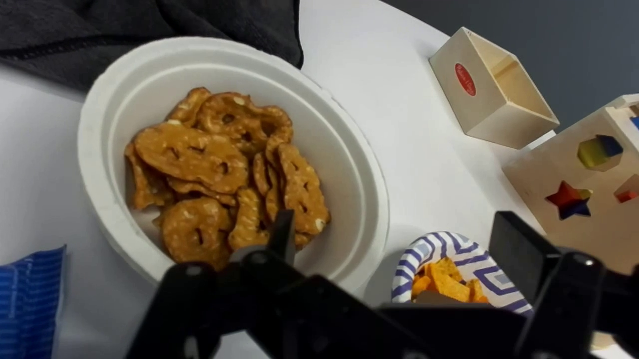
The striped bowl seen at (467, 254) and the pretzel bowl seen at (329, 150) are 13.6 centimeters apart.
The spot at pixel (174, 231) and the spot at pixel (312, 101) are 12.1 centimeters apart.
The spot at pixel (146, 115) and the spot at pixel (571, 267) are 19.1 centimeters apart.
